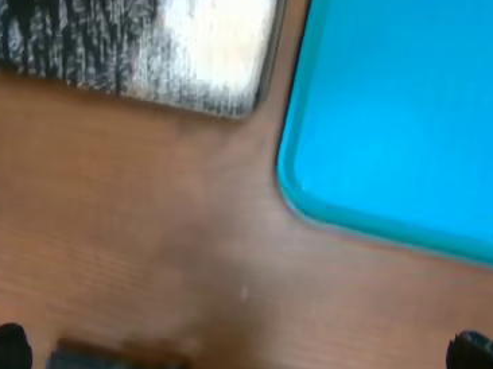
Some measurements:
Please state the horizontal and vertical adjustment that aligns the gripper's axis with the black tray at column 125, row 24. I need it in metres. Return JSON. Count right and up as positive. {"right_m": -0.102, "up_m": 0.037}
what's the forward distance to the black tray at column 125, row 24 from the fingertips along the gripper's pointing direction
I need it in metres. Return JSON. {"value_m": 0.339}
